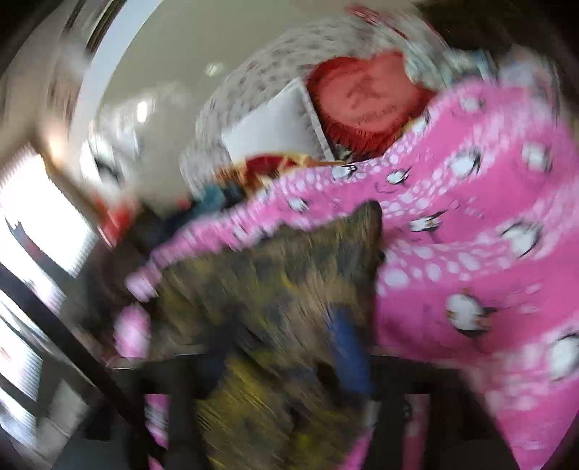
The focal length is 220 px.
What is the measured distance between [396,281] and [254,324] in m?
0.154

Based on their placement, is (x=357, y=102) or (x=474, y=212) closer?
(x=474, y=212)

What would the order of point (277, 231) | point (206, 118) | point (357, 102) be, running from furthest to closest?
point (206, 118) → point (357, 102) → point (277, 231)

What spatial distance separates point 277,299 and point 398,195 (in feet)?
0.779

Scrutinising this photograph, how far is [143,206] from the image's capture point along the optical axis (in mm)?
1697

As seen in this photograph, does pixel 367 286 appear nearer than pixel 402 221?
Yes

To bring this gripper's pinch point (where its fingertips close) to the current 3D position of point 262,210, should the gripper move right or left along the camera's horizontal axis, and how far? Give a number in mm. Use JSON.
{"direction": "left", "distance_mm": 49}

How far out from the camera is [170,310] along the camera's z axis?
36.1 cm

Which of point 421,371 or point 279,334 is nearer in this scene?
point 421,371

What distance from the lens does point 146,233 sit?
1.951 meters

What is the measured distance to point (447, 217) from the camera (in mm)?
199

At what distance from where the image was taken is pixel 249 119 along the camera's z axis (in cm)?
71.3

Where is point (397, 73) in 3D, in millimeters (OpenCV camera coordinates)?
(296, -461, 392)

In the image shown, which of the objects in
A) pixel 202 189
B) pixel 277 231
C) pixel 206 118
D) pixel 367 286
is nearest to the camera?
pixel 367 286

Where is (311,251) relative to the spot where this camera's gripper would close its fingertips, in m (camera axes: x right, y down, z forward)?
(0.022, -0.034, 0.073)

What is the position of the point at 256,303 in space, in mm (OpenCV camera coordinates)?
(-32, 60, 238)

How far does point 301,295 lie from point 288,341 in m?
0.047

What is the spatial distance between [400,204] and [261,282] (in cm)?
22.1

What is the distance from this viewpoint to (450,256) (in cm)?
15.8

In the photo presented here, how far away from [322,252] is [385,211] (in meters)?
0.160

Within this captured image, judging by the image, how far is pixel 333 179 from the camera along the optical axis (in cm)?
39.7

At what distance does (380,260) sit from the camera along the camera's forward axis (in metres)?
0.179

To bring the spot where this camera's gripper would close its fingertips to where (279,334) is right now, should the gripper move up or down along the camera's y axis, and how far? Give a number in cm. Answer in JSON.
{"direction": "down", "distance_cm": 4.7}

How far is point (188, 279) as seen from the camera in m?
0.360

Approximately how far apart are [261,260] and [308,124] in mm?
561

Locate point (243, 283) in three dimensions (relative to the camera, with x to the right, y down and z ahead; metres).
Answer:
(-0.050, 0.042, 0.262)

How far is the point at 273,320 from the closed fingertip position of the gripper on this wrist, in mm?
94
